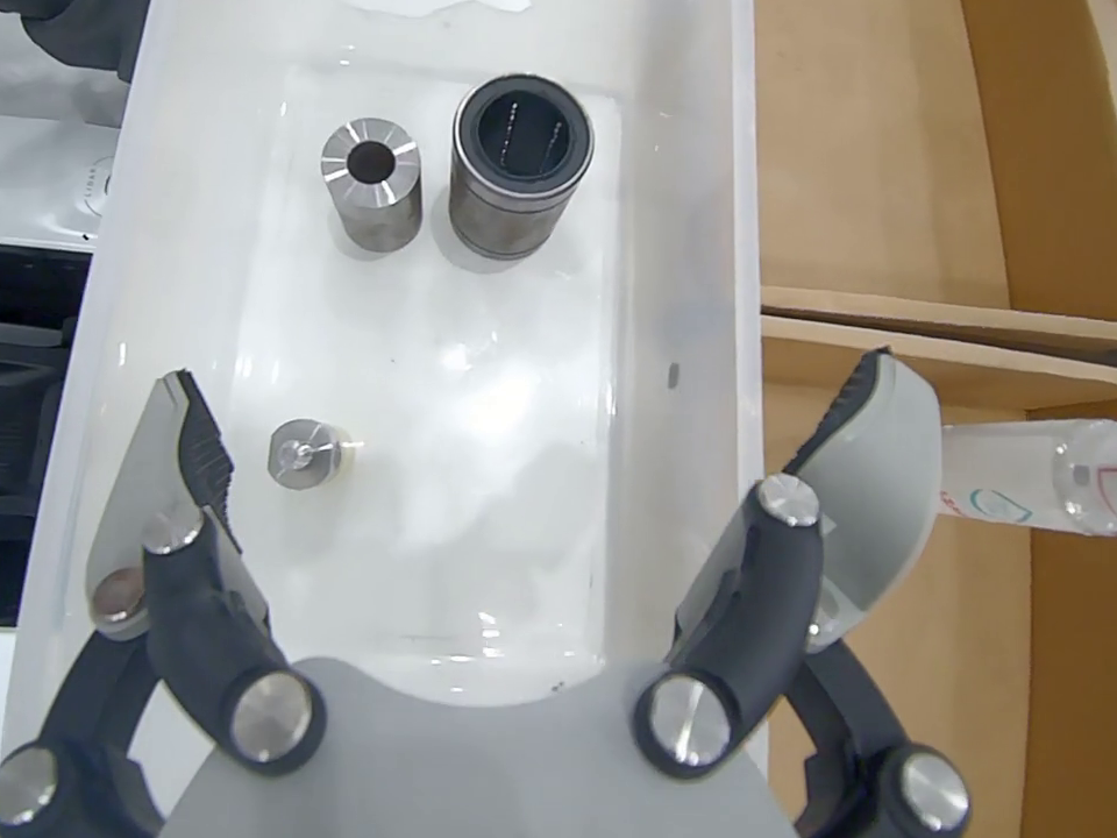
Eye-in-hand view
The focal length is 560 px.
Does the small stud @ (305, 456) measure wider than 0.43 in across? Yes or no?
yes
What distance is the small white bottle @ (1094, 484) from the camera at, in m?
0.165 m
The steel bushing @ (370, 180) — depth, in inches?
8.8 in
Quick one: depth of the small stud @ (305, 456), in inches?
7.7 in
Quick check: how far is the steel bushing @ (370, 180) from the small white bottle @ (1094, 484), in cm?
27.6 cm
